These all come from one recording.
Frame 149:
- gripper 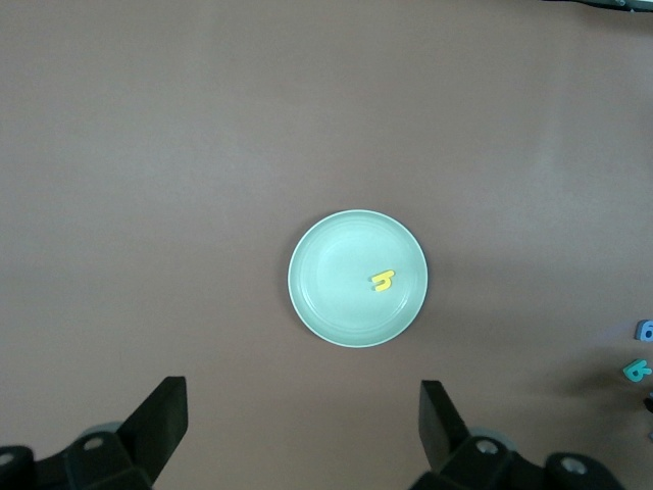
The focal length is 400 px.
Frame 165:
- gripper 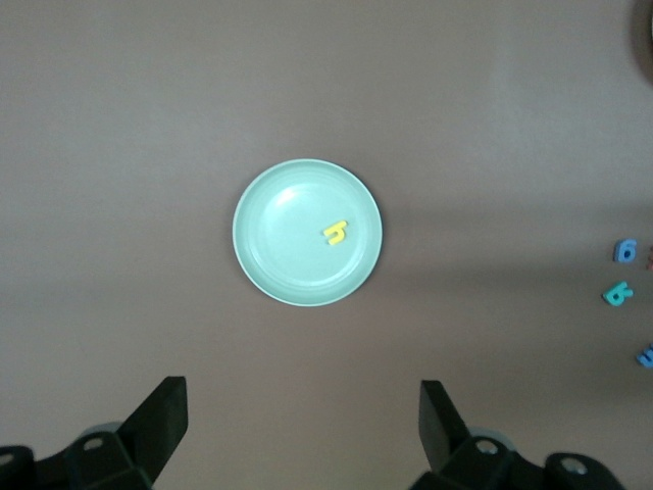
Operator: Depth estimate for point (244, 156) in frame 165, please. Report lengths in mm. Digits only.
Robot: 537
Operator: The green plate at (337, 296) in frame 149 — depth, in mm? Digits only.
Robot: 589
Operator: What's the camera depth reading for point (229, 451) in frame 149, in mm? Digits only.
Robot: 613
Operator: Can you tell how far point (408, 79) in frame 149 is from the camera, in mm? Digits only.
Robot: 567
